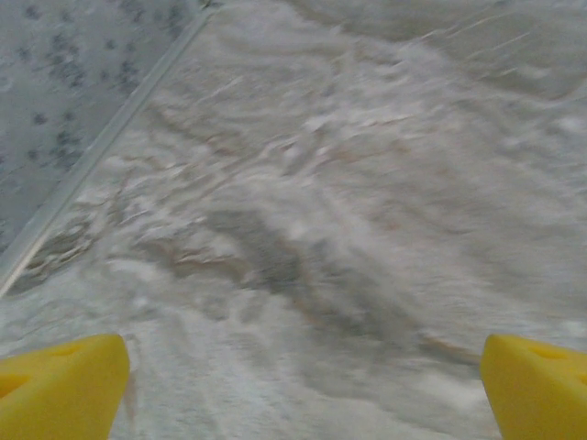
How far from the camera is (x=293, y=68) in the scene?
1.127 ft

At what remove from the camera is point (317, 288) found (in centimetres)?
22.8

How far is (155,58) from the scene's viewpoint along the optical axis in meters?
0.425

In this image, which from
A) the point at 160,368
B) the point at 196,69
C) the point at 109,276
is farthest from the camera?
the point at 196,69

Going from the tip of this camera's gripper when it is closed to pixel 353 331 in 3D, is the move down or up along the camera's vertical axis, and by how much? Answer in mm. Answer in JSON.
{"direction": "down", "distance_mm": 31}

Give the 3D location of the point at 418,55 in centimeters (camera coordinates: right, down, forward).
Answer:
(12.1, -15.7, 34.1)

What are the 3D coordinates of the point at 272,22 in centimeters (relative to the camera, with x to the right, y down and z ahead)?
(-2.0, -21.4, 38.8)

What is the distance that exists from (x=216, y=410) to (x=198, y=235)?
0.113 metres

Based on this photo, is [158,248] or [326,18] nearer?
[158,248]

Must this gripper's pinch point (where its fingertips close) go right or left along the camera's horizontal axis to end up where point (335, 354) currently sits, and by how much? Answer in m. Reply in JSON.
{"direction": "right", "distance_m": 0.023}

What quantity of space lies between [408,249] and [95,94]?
1.140ft

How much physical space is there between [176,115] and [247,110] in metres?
0.064

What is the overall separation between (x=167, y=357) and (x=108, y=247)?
0.308 ft

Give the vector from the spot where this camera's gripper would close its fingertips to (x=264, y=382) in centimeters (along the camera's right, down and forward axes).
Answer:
(-1.7, 5.7, 10.8)

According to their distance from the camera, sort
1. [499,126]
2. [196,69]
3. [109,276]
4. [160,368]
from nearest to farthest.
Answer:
[160,368], [109,276], [499,126], [196,69]

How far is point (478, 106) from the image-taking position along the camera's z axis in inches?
11.82

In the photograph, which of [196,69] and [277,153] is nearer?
[277,153]

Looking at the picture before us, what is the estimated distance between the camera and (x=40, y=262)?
25.1 cm

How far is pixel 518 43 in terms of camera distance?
1.115ft

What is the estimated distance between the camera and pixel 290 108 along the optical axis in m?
0.315

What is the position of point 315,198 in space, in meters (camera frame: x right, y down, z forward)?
(0.017, -0.016, 0.264)

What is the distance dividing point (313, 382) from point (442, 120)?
0.745 feet

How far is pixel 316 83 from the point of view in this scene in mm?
329

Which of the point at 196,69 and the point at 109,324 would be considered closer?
the point at 109,324

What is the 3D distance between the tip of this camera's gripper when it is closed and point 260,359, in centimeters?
12.5

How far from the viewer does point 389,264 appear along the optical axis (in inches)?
9.17

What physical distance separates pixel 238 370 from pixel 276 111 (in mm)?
212
